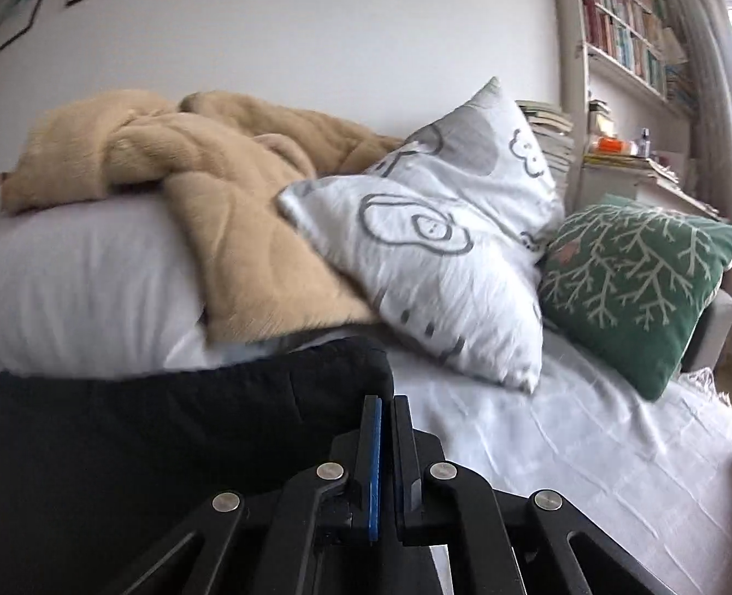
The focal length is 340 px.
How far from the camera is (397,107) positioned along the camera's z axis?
31.26 inches

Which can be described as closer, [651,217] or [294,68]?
[651,217]

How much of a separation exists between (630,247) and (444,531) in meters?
0.487

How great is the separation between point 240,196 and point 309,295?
12.8cm

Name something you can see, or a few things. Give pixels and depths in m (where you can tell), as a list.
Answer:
- black garment (140,426)
- printed pillow (440,252): 0.352 m
- pale grey checked cover (577,443): 0.240 m

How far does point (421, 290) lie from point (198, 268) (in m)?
0.222

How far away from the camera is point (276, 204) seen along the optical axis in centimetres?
35.5

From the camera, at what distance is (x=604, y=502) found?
0.171 metres

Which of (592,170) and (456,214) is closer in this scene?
(456,214)

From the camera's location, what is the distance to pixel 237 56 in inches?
25.60

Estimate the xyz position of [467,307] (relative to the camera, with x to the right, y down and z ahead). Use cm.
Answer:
(10.4, 1.0, 33.6)

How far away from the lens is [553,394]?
0.310 metres

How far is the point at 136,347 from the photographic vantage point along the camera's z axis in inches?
9.91

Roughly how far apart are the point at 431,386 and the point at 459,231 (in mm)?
182

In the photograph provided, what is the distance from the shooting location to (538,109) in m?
0.695

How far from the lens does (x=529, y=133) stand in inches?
22.56

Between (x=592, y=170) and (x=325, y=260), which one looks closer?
(x=325, y=260)

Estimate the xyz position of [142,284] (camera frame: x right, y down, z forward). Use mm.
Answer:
(-211, -15, 267)
